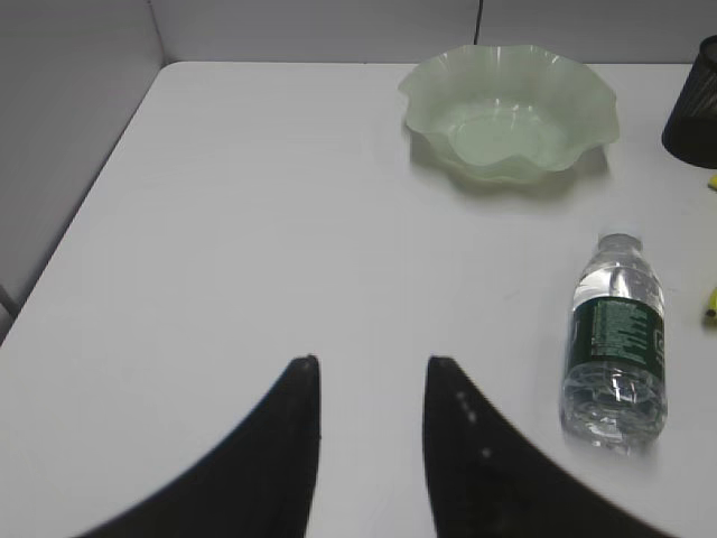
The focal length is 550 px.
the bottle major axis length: 164mm
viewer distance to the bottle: 349mm
